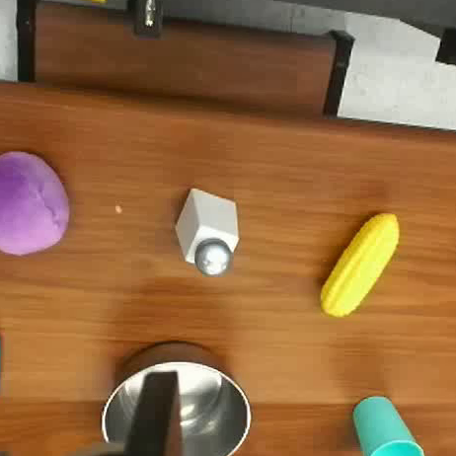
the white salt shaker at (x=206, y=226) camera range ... 486 mm
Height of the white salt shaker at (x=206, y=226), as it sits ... 67 mm
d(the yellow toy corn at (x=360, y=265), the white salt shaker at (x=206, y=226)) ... 137 mm
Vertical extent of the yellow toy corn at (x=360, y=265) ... 28 mm
